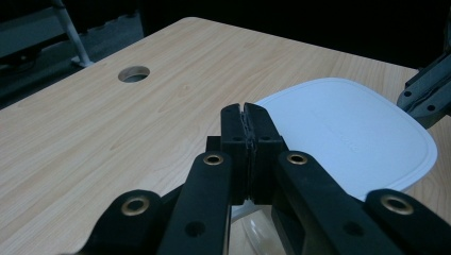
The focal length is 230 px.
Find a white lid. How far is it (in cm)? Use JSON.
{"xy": [338, 123], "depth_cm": 10.8}
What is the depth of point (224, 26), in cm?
50.6
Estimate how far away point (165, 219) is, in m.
0.064
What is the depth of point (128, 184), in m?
0.225
